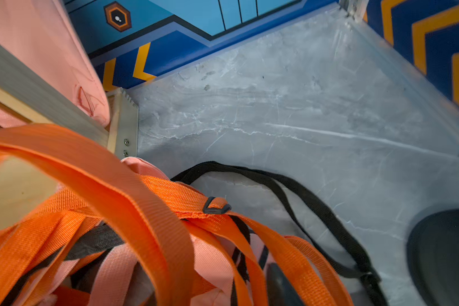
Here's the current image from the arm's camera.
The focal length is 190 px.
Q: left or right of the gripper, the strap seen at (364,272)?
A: right
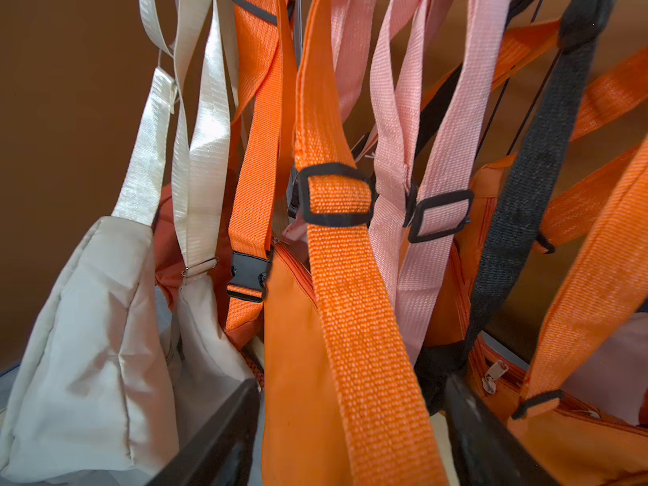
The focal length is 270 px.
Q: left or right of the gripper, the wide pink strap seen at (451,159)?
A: right
